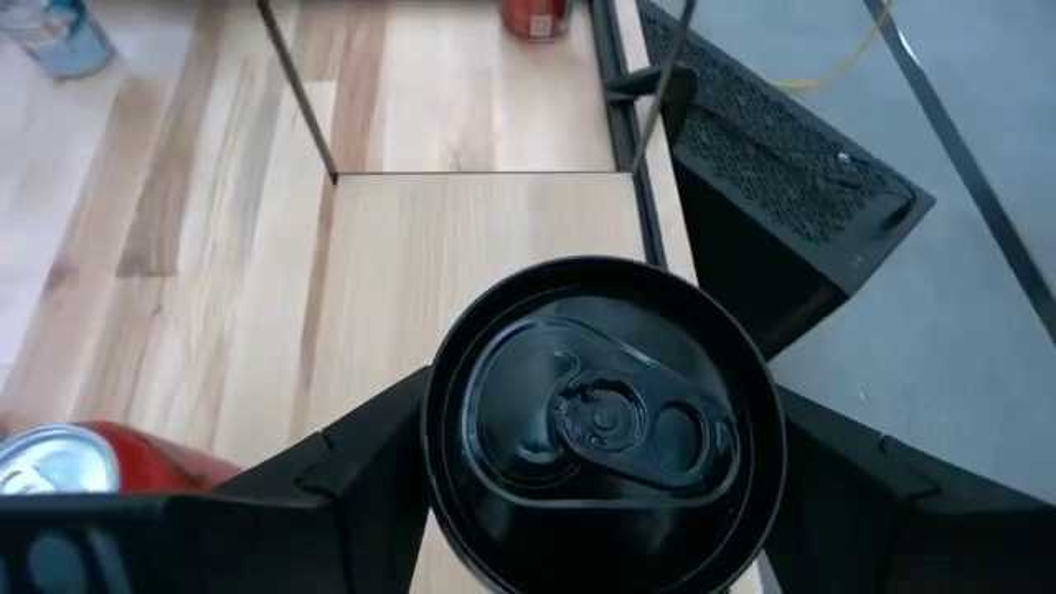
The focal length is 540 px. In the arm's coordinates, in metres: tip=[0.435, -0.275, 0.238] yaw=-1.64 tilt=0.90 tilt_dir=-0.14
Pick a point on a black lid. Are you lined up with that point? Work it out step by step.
Black lid: pixel (596, 419)
Going straight down, the gripper lands at: (585, 390)
Offset right in the image ≈ -0.006 m, after correcting for the viewing angle (in raw pixels, the point is right of the landing spot)
Offset up in the image ≈ -0.017 m
Image right, in the arm's axes = (cos(yaw), sin(yaw)) = (cos(-1.64), sin(-1.64)) = (-0.069, -0.998)
Image up, in the arm's axes = (-sin(yaw), cos(yaw)) = (0.998, -0.069)
Move = offset right * image right + offset up * image up = -0.006 * (-0.069, -0.998) + (-0.017) * (0.998, -0.069) = (-0.017, 0.007) m
Target = tip + move = (0.435, -0.275) + (-0.017, 0.007) = (0.418, -0.268) m
Length of the move = sqrt((-0.017)^2 + 0.007^2) = 0.018 m
Lined up (within 0.02 m)? 0.018 < 0.02, so yes
